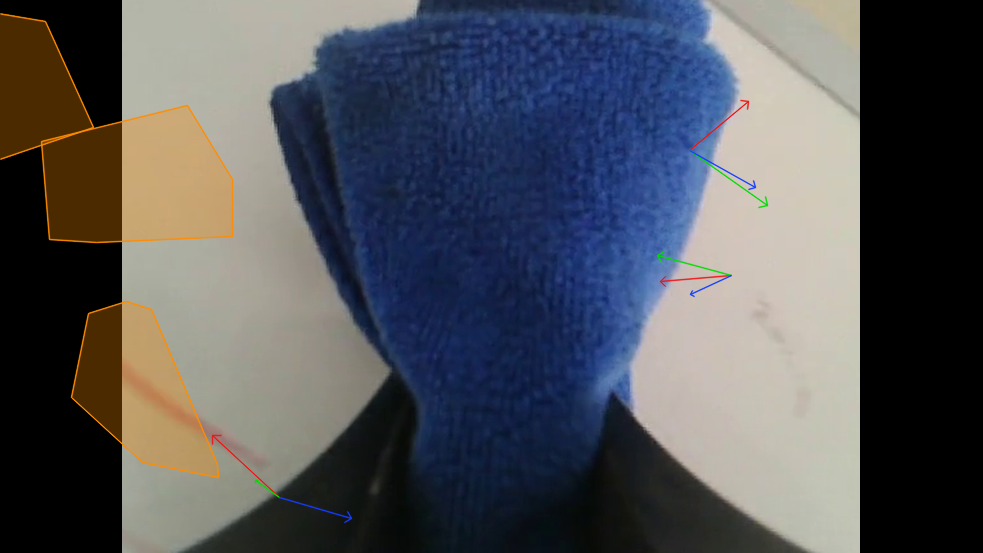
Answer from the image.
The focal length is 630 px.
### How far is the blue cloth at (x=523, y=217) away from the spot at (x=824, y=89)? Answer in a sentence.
The vector from the blue cloth at (x=523, y=217) to the spot at (x=824, y=89) has a length of 13.4cm.

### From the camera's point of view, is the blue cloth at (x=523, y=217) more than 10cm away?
no

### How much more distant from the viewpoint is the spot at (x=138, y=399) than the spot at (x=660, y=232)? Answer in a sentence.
From the viewpoint, the spot at (x=138, y=399) is farther than the spot at (x=660, y=232) by approximately 4.7cm.

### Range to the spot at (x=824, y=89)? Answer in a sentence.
The spot at (x=824, y=89) sits 16.8cm from the camera.

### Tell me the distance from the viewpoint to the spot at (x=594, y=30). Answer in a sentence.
The camera is separated from the spot at (x=594, y=30) by 7.3cm.

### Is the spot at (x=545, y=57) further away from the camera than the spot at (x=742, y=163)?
no

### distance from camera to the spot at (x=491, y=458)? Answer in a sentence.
The estimated depth of the spot at (x=491, y=458) from the camera is 8.0cm.

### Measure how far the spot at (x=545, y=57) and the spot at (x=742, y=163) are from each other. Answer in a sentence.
Measured point to point, the spot at (x=545, y=57) and the spot at (x=742, y=163) are 10.4cm apart.

